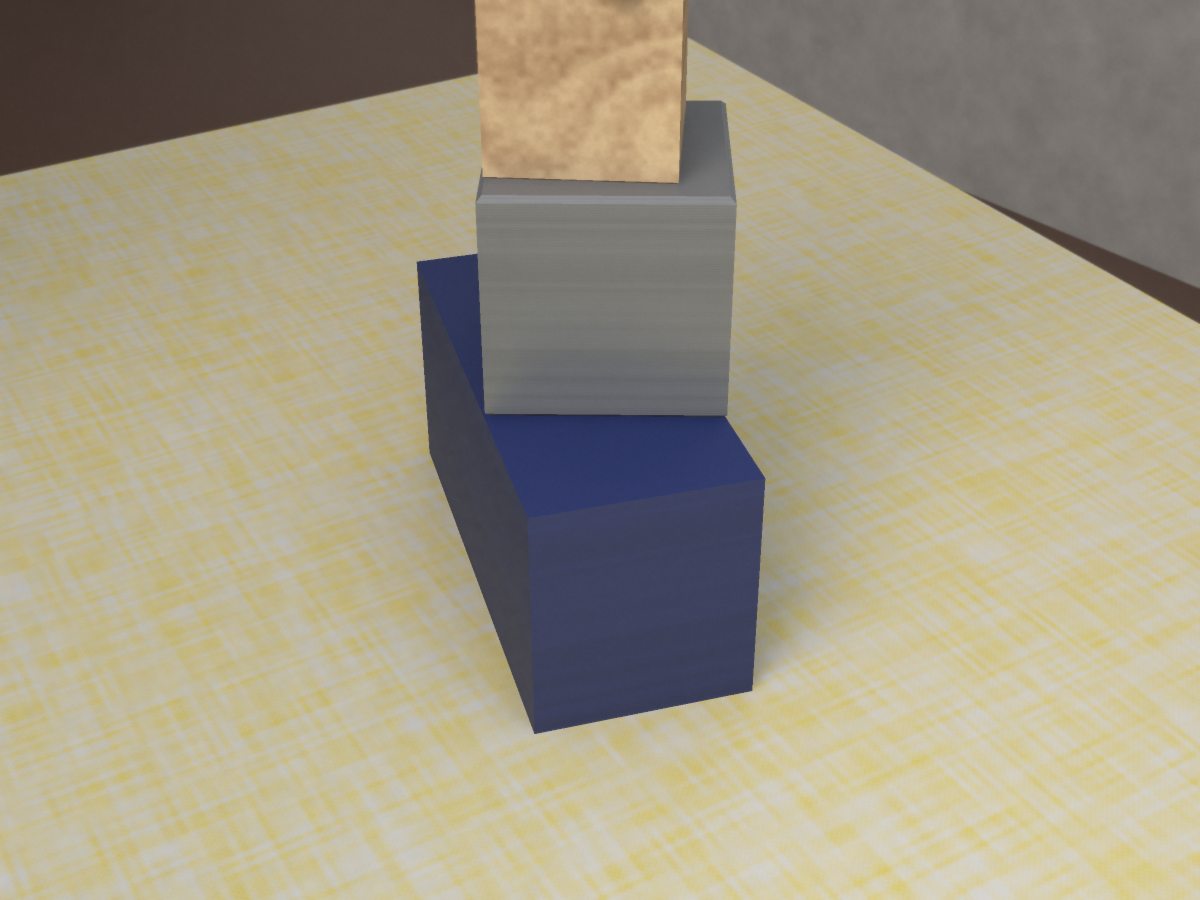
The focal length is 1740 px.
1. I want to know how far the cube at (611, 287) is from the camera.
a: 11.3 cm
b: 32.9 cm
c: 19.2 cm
b
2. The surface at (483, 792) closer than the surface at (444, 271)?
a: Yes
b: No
a
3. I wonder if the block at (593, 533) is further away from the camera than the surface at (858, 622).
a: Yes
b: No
b
